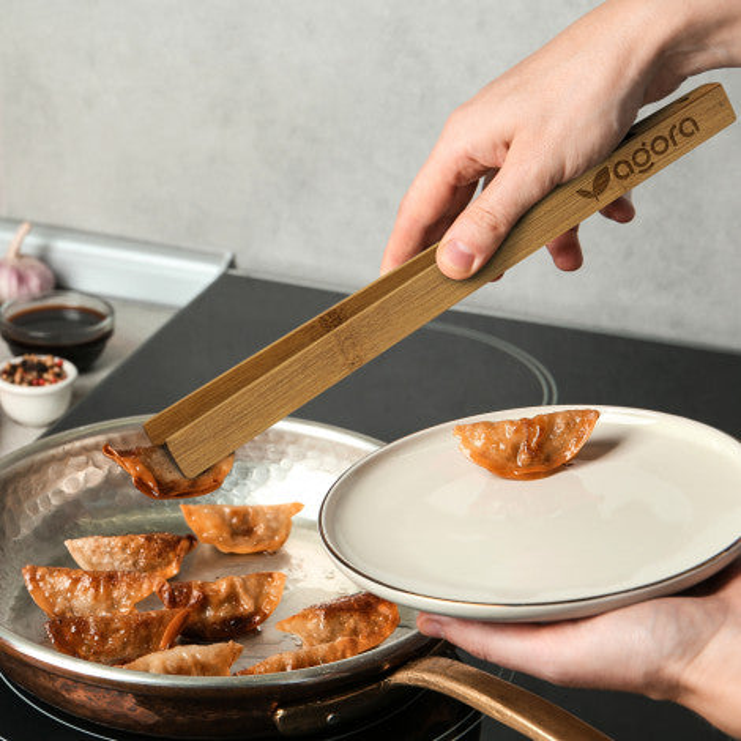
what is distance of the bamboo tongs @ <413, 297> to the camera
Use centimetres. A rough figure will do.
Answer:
It's 72cm away.
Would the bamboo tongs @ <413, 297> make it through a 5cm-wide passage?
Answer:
Yes
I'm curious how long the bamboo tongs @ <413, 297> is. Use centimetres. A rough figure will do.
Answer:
About 29cm.
